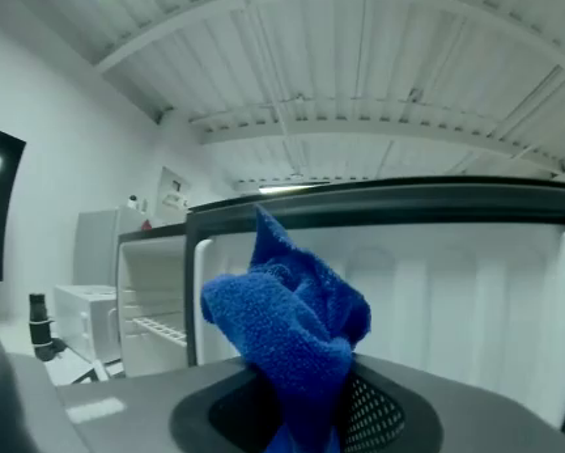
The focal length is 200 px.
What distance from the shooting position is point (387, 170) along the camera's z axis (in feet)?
9.824

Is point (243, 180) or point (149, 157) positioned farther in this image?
point (243, 180)

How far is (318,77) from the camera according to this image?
1638mm

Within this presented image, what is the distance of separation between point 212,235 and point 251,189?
3699 millimetres

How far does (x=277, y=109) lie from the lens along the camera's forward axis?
1870 millimetres

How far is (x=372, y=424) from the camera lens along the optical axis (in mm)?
50

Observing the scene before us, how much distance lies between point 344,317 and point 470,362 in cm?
9.6

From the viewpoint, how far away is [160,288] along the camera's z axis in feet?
1.669

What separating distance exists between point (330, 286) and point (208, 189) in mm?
2919

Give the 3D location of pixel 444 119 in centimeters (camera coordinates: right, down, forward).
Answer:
(176.3, -128.9, 170.9)

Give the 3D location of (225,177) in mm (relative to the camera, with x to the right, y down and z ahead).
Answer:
(-944, -817, 3278)

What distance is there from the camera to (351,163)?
2980 millimetres

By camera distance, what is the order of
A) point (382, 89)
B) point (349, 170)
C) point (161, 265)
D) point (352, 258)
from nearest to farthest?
point (352, 258)
point (161, 265)
point (382, 89)
point (349, 170)

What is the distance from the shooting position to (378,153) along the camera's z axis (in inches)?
103.35

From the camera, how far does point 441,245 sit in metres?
0.101

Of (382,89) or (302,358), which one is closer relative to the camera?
(302,358)

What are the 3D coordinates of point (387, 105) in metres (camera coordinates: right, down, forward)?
(1.056, -1.315, 1.780)

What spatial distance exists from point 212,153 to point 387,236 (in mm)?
3051

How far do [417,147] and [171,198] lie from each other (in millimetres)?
3098

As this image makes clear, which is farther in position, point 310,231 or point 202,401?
point 310,231

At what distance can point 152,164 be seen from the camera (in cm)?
189.3

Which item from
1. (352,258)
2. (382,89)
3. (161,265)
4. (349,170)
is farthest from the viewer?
(349,170)

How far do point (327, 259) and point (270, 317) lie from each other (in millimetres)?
78
